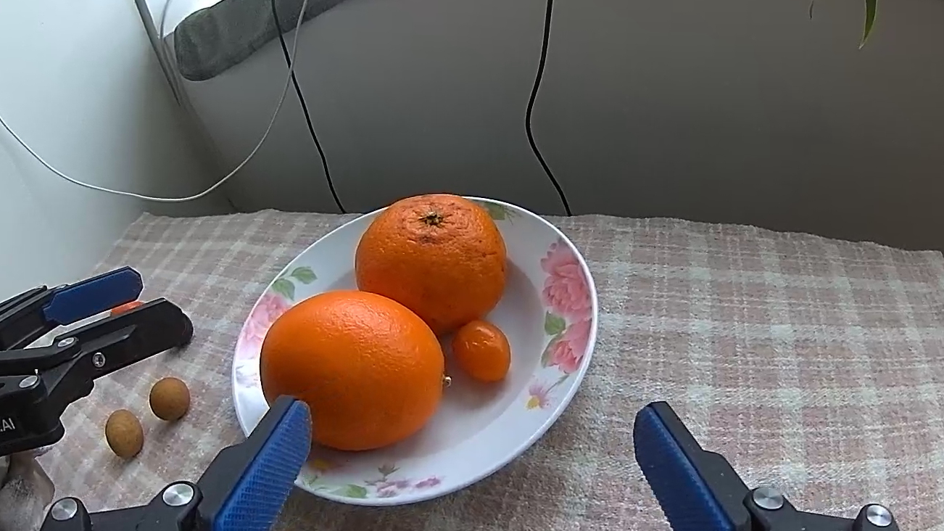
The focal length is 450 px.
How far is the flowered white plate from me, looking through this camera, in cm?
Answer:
Estimated at 20.0 centimetres.
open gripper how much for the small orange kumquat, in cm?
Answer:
Somewhere near 2.5 centimetres.
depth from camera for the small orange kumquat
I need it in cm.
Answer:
About 19.0 centimetres.
